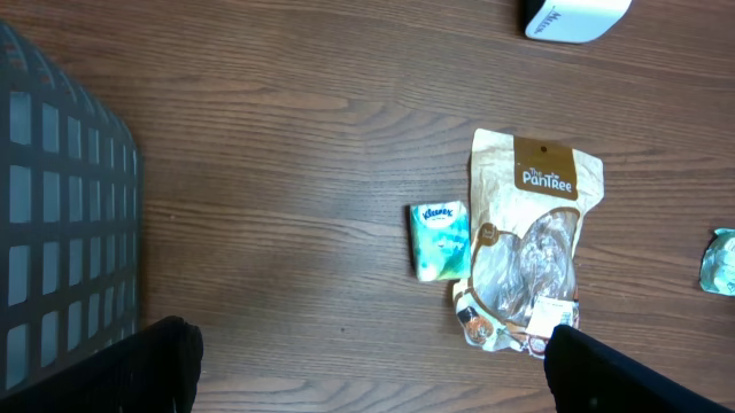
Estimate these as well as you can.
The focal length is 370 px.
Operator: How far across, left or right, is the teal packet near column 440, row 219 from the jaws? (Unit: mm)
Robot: right by 68 mm
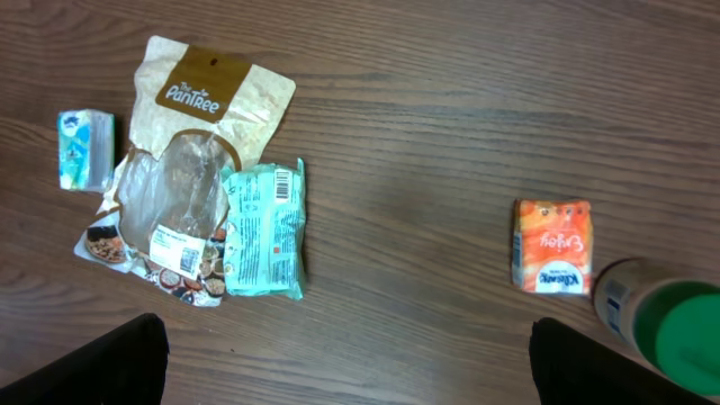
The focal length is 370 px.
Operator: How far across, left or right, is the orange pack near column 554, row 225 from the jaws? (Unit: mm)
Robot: right by 151 mm
